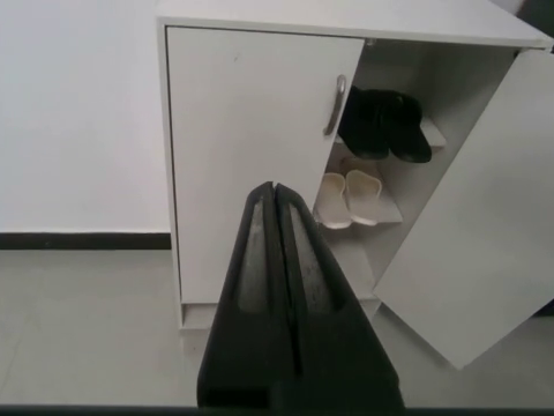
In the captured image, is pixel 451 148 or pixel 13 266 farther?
pixel 13 266

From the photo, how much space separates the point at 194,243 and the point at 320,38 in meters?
0.451

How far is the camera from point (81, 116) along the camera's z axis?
85.2cm

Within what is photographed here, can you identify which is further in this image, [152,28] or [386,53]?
[386,53]

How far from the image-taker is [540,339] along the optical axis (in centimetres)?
125.3

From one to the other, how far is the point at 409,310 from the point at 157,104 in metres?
0.799

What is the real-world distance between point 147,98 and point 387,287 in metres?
0.761

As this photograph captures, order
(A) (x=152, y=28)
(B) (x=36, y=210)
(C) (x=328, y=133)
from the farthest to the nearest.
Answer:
(B) (x=36, y=210), (A) (x=152, y=28), (C) (x=328, y=133)

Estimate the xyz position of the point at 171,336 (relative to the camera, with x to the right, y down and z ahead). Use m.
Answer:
(-0.299, 0.362, 1.033)

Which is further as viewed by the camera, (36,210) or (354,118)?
(36,210)

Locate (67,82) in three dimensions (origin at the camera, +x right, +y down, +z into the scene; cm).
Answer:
(-46.2, -27.7, 79.3)

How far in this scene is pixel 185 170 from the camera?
0.621 metres

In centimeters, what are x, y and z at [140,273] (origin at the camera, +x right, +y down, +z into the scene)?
(-43.1, 20.5, 114.9)

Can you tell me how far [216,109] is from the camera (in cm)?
55.2

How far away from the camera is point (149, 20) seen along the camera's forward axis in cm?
70.8

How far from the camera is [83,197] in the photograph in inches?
40.42

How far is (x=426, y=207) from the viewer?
32.55 inches

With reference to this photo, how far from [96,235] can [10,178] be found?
0.944 feet

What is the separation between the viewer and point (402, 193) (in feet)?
3.149

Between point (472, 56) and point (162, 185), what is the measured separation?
0.771 metres

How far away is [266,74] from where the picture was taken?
531 mm

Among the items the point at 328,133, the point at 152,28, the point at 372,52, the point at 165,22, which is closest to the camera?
the point at 165,22

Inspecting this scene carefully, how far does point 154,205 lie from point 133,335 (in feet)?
1.226
